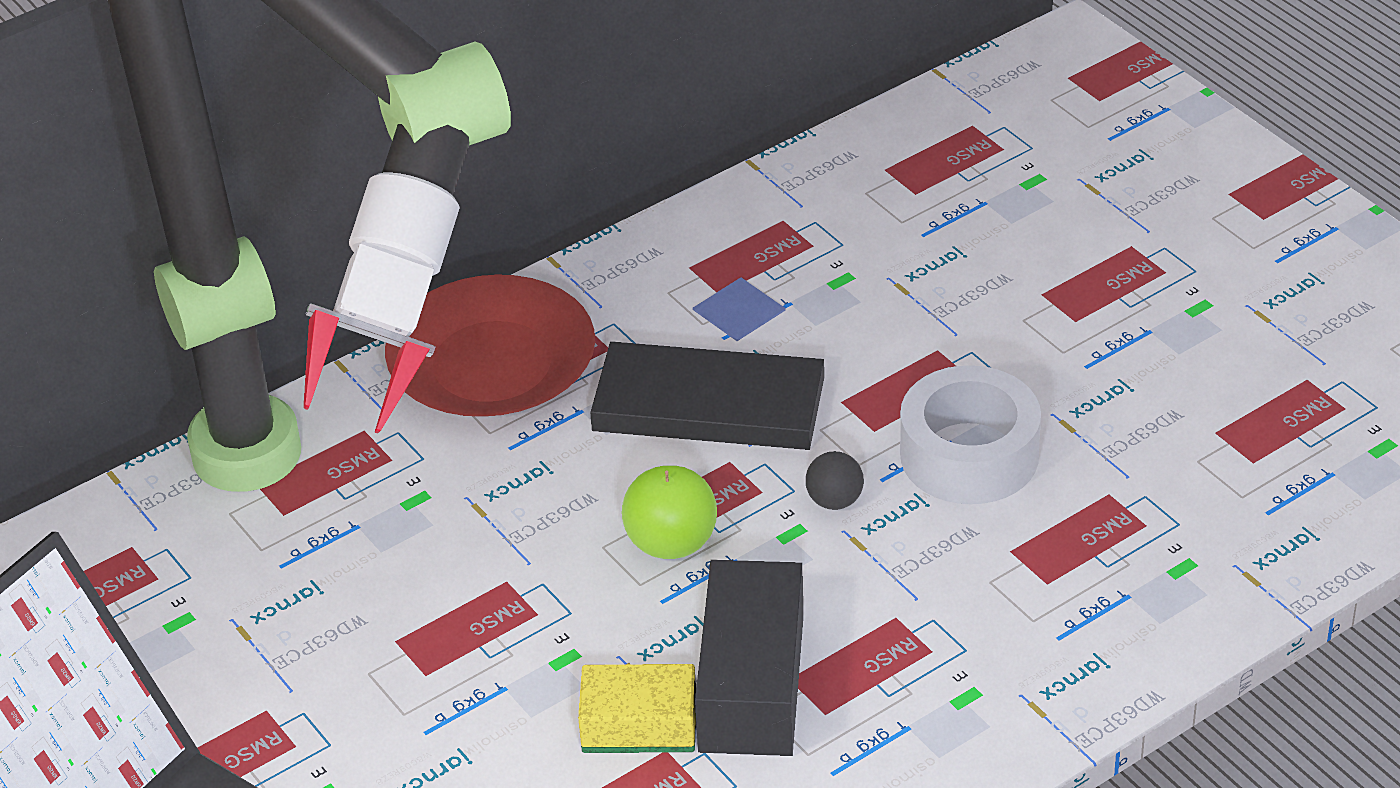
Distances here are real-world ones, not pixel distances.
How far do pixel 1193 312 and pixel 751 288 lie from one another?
384 mm

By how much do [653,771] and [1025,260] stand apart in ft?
2.148

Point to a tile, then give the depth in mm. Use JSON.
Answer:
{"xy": [739, 309], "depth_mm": 2617}

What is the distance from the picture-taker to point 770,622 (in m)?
2.269

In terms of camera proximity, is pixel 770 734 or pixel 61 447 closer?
pixel 770 734

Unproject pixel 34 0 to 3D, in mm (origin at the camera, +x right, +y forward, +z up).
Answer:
(-972, 4391, 575)

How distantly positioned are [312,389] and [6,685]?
315 mm

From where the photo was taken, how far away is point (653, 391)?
2516 millimetres

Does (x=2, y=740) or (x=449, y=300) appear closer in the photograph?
(x=2, y=740)

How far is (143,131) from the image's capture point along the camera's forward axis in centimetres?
227.8

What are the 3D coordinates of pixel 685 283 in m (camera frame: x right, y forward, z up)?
(-0.013, 2.649, 0.097)

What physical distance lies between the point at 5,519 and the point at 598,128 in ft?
2.054

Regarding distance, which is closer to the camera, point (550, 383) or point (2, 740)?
point (2, 740)

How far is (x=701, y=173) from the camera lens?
282.1 centimetres

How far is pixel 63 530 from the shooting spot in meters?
2.457

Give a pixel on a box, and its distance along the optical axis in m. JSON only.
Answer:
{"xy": [750, 658], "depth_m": 2.243}

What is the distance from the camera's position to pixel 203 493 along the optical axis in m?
2.482

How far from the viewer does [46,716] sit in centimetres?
217.7

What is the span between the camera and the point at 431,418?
2.536 meters
